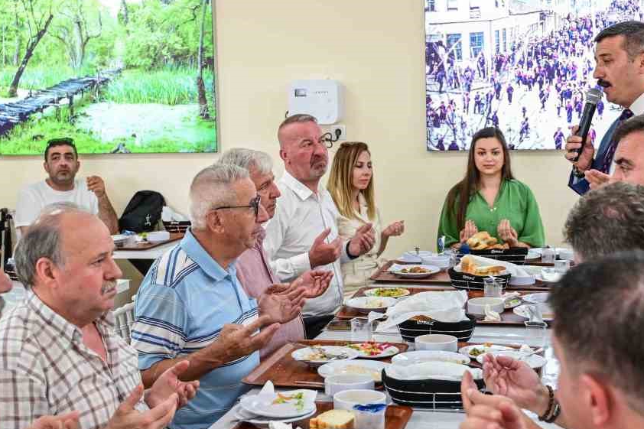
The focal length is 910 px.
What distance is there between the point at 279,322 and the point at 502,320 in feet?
2.75

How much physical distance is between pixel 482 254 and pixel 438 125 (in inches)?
53.1

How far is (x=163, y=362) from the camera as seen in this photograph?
106 inches

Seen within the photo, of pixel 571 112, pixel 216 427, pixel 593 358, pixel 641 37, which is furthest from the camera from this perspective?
pixel 571 112

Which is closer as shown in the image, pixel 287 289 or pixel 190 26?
pixel 287 289

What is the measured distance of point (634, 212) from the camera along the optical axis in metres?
1.76

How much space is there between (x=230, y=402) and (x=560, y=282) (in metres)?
1.75

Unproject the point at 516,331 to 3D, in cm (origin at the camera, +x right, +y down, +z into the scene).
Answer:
(67, 40, 311)

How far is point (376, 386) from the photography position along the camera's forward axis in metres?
2.48

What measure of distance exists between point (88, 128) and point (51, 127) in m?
0.29

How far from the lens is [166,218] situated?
6.18m

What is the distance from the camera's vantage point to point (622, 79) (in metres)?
3.70

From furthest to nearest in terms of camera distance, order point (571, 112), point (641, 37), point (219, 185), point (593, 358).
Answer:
point (571, 112), point (641, 37), point (219, 185), point (593, 358)

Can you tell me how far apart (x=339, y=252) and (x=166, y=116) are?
7.78 ft

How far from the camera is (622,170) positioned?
8.46ft

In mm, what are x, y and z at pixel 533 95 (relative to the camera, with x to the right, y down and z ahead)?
(1322, -741, 5618)

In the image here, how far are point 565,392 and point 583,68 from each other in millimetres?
4695

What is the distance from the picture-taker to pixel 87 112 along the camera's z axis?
21.0ft

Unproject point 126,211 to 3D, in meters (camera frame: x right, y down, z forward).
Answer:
(-1.33, -0.02, 6.24)

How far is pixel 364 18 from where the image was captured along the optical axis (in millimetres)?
5897

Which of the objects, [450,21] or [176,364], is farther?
[450,21]

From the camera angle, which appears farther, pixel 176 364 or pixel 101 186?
pixel 101 186

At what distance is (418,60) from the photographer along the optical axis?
584 centimetres
